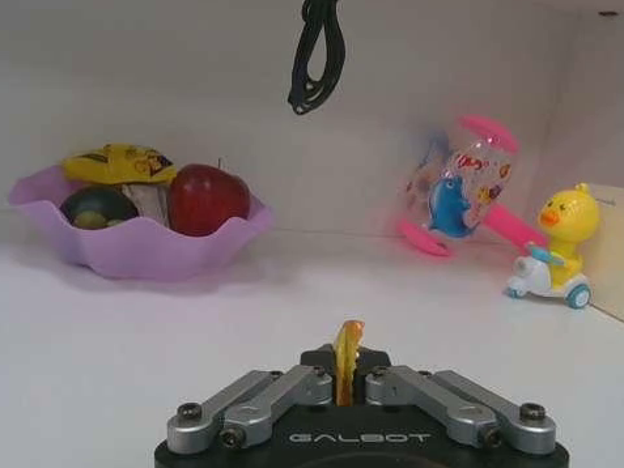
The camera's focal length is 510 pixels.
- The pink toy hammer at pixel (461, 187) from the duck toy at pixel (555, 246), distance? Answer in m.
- Best guess: 0.125 m.
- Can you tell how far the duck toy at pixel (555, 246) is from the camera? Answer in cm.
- 52.4 cm, roughly.
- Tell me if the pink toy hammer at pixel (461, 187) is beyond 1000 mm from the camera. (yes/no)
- no
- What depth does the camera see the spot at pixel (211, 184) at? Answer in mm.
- 457 mm.
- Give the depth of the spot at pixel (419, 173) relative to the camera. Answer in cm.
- Close to 64.6 cm.
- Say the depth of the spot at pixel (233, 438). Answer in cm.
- Close to 12.0 cm.
